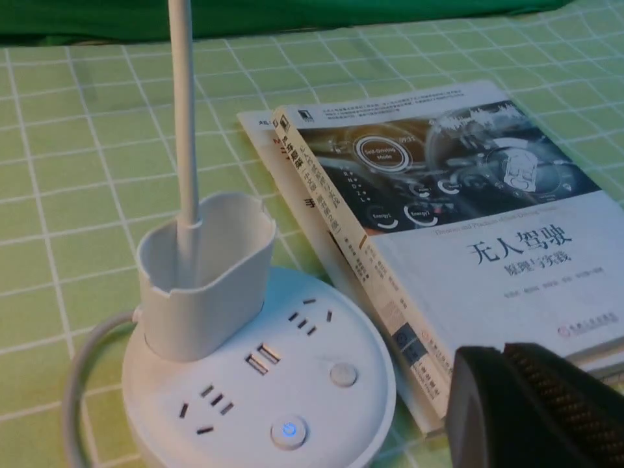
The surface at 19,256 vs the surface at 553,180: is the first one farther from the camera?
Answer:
No.
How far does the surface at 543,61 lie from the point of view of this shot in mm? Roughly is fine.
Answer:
644
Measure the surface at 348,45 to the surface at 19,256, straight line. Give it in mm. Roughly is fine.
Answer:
392
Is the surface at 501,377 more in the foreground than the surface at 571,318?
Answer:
Yes.
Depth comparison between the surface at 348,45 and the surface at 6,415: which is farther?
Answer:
surface at 348,45
